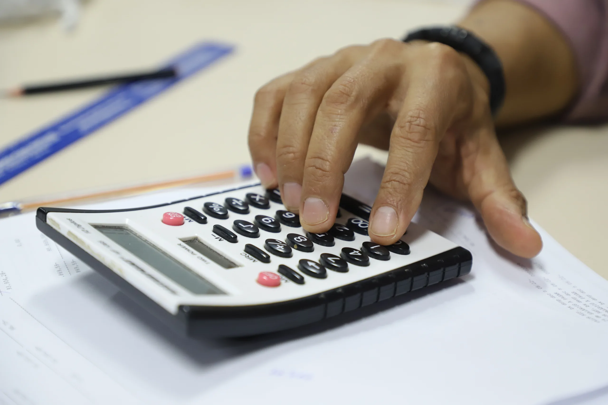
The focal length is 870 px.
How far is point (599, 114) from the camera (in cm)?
52.6
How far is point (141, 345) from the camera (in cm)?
32.5
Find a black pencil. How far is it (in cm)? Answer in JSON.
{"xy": [91, 82], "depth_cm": 59.2}
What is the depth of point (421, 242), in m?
0.378
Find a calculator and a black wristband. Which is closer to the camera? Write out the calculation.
Calculator: pixel (249, 259), depth ≈ 35.3 cm
Black wristband: pixel (471, 51), depth ≈ 48.3 cm
Comparison: 35.3 < 48.3
Closer to the camera: calculator
